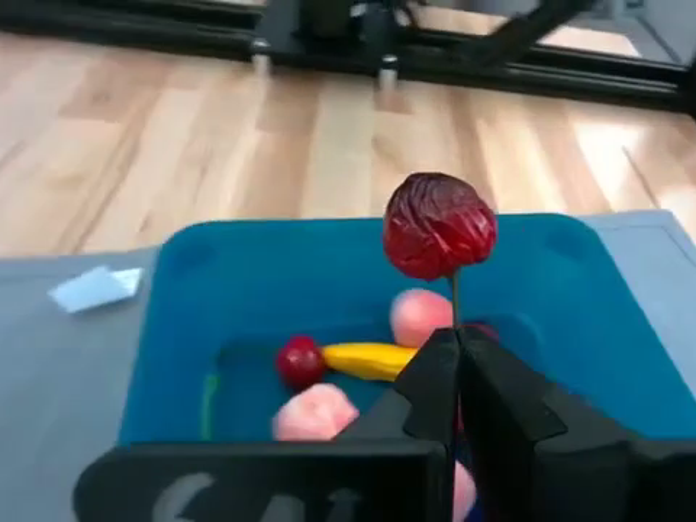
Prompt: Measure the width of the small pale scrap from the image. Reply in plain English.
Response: That'd be about 1.9 cm.

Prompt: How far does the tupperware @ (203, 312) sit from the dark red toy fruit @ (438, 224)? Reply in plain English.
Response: Looks like 13.8 cm.

